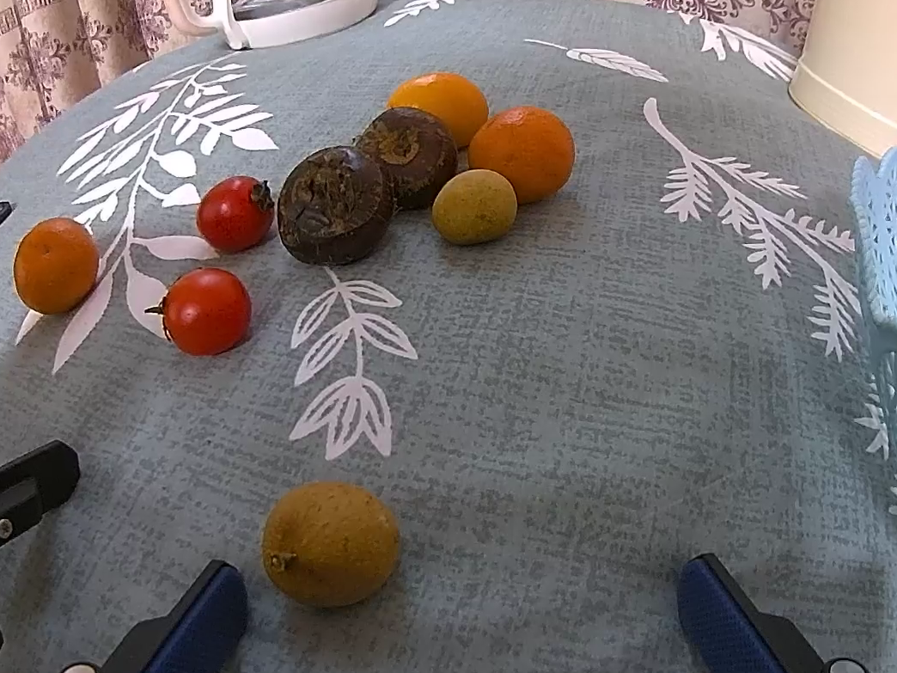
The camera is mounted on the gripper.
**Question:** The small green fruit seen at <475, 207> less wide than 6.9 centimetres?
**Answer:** Yes

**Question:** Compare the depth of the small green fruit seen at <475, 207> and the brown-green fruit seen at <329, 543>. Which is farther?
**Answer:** The small green fruit

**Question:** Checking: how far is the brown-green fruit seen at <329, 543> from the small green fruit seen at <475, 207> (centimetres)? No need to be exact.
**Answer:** ~11 centimetres

